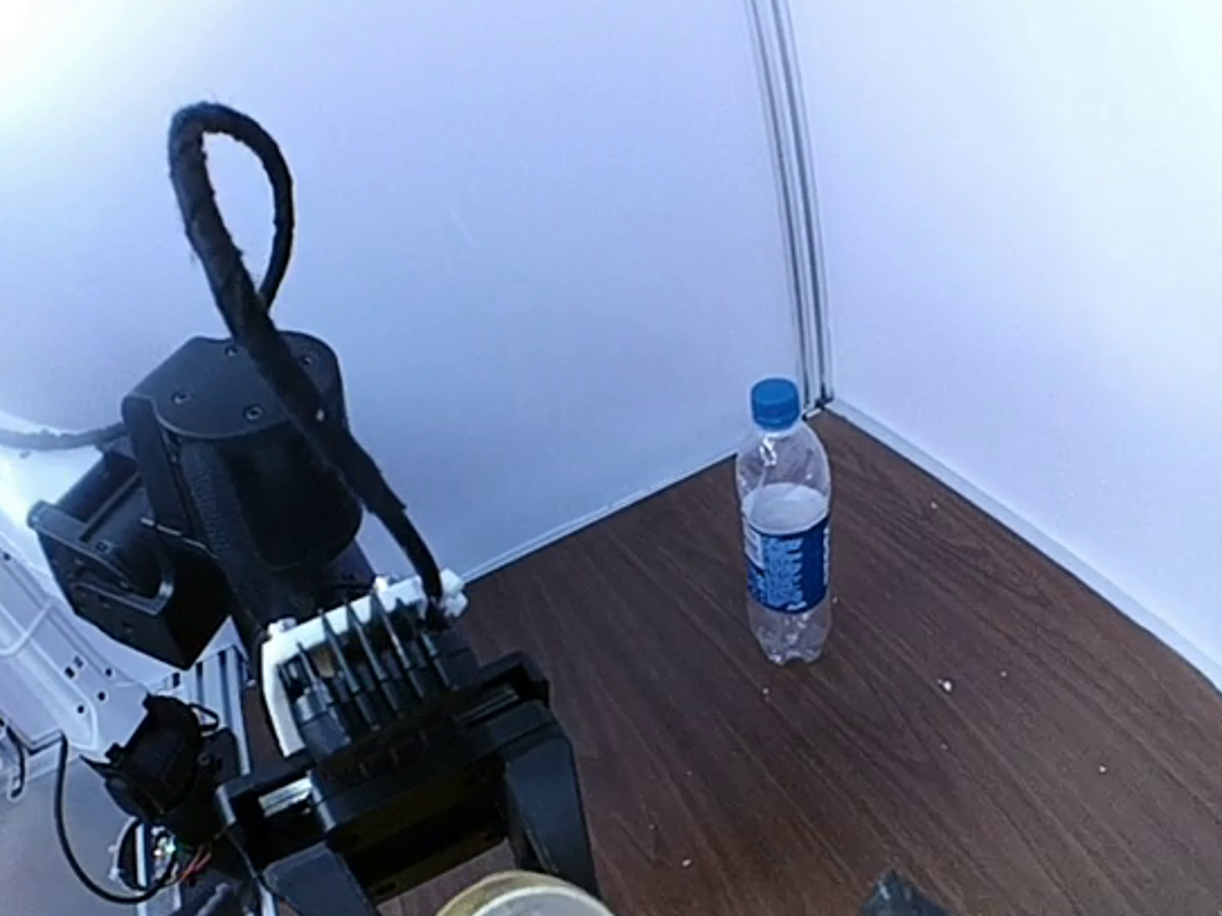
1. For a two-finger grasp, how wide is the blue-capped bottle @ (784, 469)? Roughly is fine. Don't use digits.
Two inches
